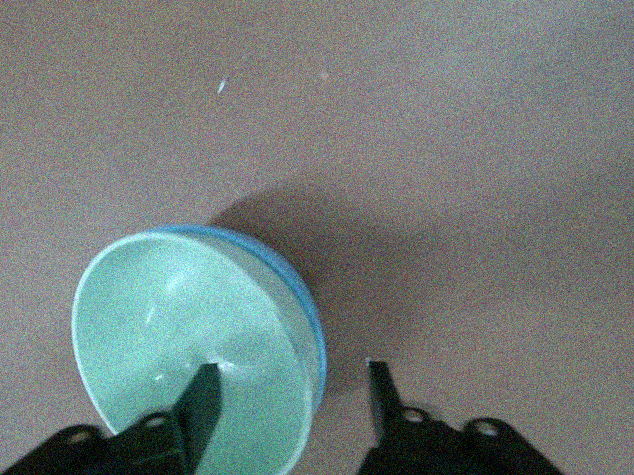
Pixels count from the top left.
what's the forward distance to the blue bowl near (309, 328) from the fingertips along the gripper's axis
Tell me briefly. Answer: 1.8 centimeters along the approach axis.
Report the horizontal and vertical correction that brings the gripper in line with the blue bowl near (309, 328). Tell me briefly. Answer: Go 0.6 centimeters to the right and 1.6 centimeters up.
